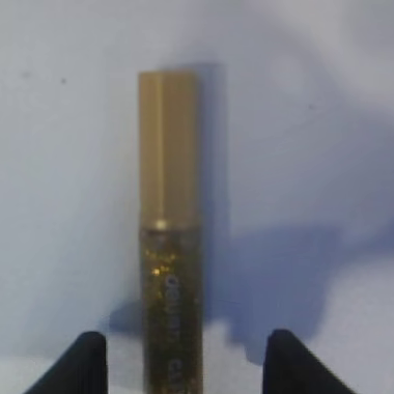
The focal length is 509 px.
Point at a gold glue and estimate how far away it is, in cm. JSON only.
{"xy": [169, 311], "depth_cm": 11.7}
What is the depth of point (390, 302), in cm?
13.1
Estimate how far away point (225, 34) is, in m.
0.112
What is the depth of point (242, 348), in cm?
13.2
